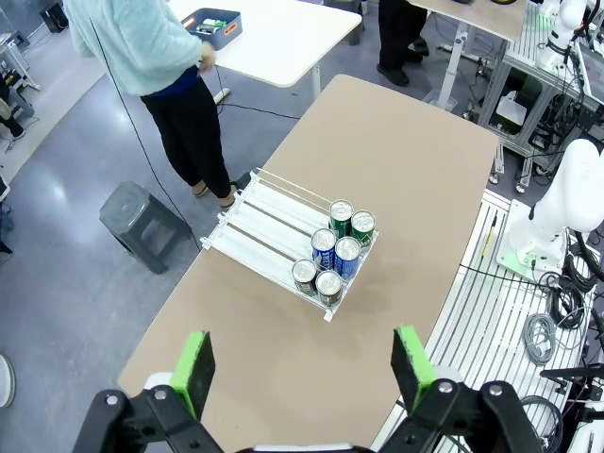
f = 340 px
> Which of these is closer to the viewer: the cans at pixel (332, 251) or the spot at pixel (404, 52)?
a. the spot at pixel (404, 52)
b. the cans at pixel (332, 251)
b
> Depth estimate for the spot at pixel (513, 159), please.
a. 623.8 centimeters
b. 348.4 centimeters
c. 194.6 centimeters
c
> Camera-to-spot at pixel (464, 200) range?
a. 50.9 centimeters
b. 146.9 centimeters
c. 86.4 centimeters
c
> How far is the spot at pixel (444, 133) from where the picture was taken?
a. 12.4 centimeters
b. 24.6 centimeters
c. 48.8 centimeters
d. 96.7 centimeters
d
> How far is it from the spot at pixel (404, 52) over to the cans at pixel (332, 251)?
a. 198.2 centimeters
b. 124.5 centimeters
a
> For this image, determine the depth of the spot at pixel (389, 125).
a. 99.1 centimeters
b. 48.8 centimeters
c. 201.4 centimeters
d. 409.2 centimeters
a
